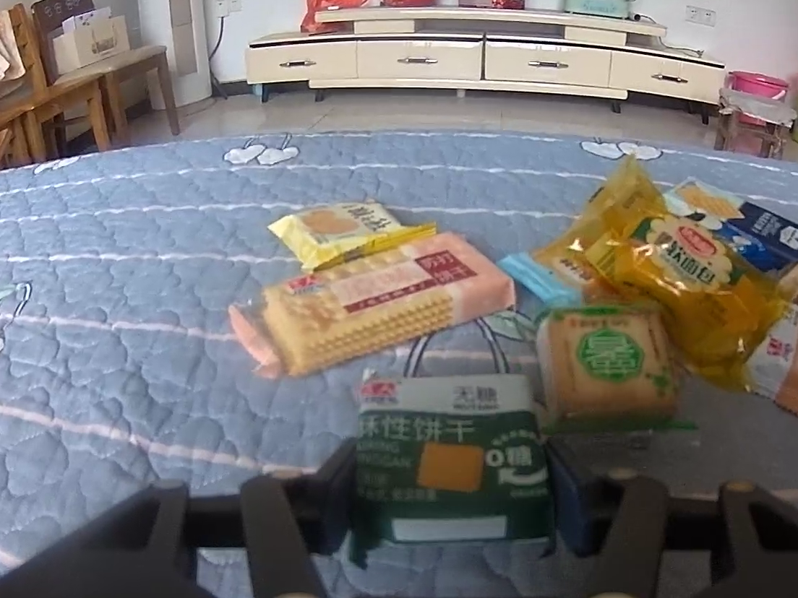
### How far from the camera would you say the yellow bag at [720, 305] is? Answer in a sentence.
The distance from the camera to the yellow bag at [720, 305] is 202 millimeters.

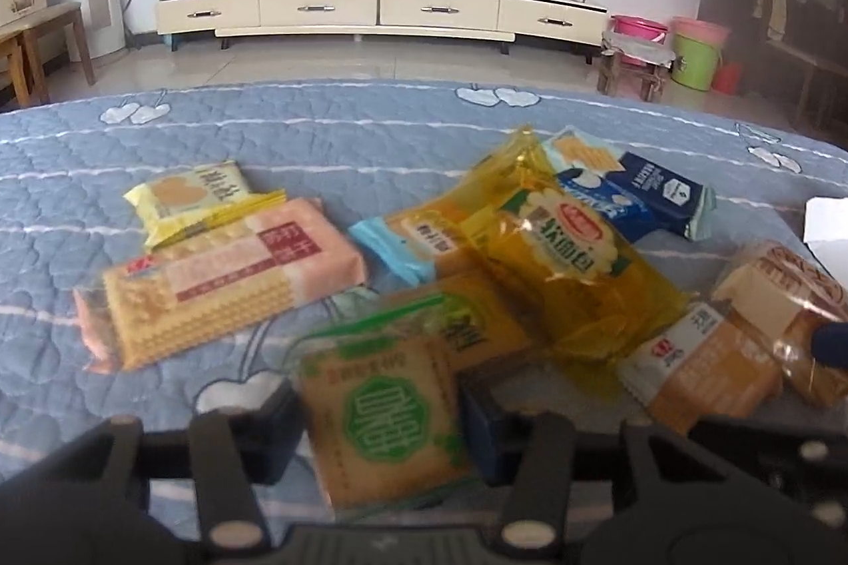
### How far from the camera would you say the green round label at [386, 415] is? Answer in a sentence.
The distance from the camera to the green round label at [386, 415] is 125 millimeters.

